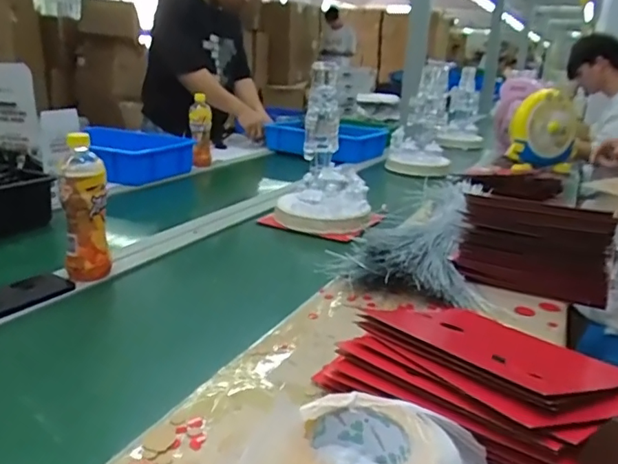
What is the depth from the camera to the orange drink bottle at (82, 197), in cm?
77.5
